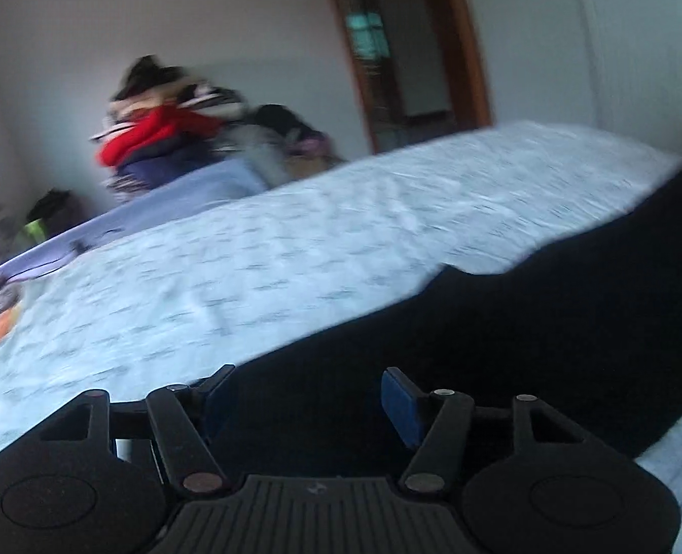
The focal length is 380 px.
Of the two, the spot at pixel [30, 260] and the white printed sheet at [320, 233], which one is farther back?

The spot at pixel [30, 260].

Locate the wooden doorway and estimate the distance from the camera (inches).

[401, 45], 142.4 in

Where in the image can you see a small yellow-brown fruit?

Not in this picture.

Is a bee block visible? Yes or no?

No.

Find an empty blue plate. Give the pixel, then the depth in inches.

Not in this picture.

